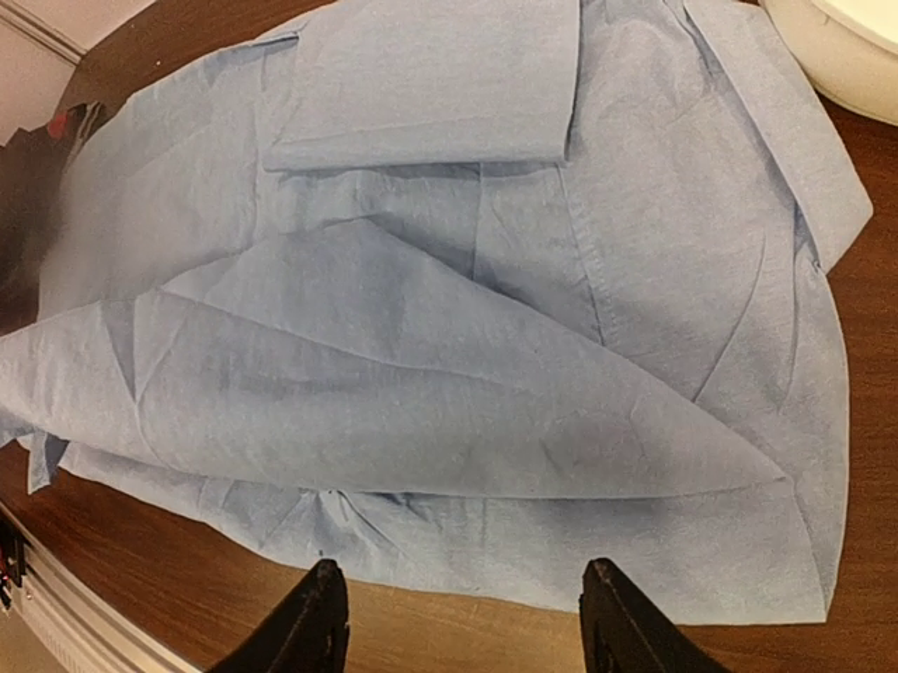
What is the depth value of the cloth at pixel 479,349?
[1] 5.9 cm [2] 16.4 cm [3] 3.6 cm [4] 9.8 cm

[2]

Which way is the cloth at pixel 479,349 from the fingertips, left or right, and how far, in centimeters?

Right by 0.6 cm.

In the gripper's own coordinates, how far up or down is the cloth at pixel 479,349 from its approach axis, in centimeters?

Up by 1.6 cm.

